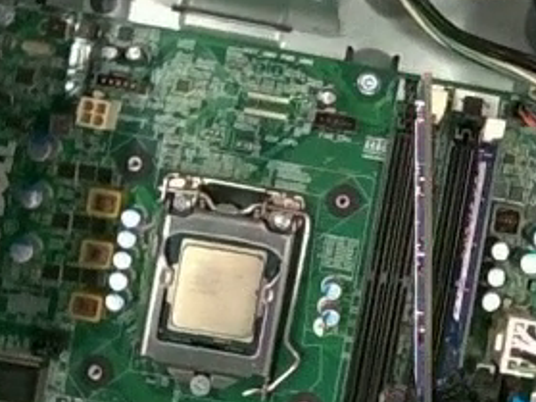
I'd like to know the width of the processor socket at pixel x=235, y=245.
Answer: roughly 4.8 cm
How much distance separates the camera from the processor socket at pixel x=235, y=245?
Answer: roughly 26.7 cm
